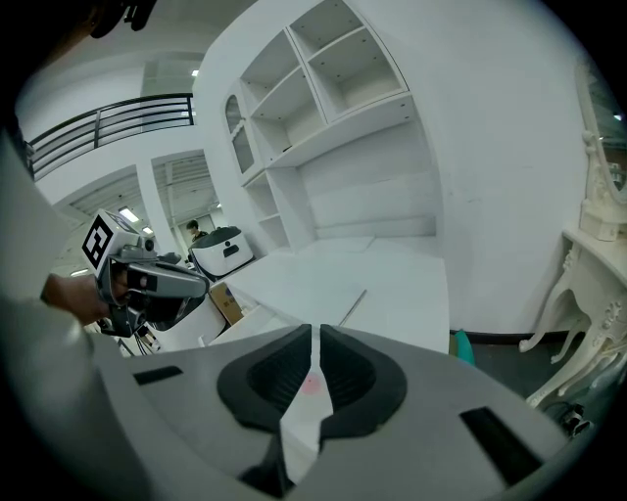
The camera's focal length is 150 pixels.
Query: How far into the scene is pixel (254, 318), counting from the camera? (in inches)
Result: around 20.5 inches
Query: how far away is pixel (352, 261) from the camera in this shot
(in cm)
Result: around 57.1 centimetres
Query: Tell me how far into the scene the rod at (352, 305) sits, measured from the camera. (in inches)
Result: around 13.9 inches
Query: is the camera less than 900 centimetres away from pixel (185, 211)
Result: yes
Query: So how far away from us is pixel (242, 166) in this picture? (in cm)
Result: around 80.1 centimetres
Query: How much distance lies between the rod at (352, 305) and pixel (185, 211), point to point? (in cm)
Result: around 554.6 centimetres
